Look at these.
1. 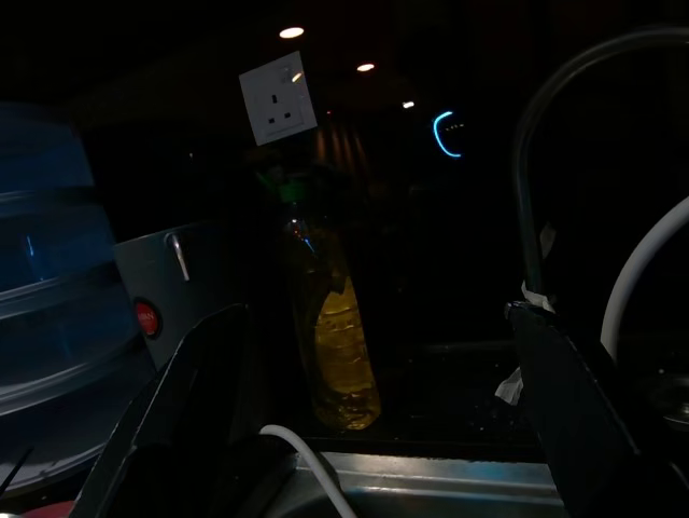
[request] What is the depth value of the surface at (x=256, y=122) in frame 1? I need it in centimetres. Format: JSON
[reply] {"value_cm": 49.5}
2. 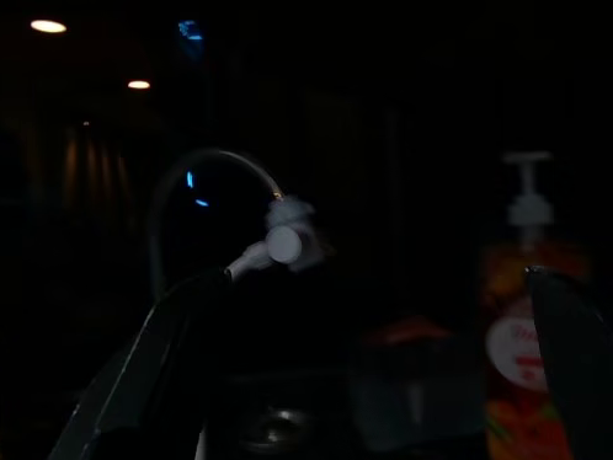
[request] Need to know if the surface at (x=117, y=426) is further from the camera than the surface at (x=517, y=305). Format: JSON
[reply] {"value": false}
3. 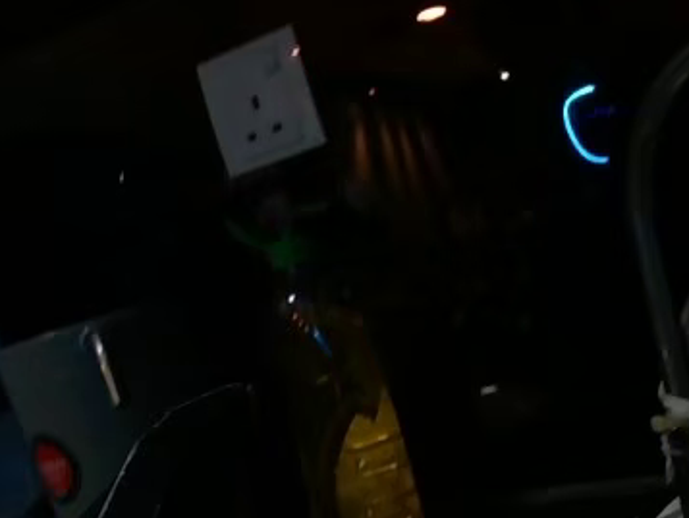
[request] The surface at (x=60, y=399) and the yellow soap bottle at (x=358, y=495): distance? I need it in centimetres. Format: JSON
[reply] {"value_cm": 19.2}
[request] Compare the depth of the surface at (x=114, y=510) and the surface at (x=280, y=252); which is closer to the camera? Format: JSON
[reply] {"value": "surface at (x=114, y=510)"}
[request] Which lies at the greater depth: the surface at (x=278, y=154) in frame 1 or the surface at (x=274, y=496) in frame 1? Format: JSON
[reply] {"value": "surface at (x=278, y=154) in frame 1"}
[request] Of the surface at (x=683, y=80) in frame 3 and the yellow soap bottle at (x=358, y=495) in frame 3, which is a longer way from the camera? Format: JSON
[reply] {"value": "yellow soap bottle at (x=358, y=495) in frame 3"}
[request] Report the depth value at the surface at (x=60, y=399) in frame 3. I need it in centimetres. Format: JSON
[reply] {"value_cm": 48.9}
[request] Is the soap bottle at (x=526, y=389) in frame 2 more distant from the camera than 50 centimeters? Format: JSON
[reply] {"value": false}
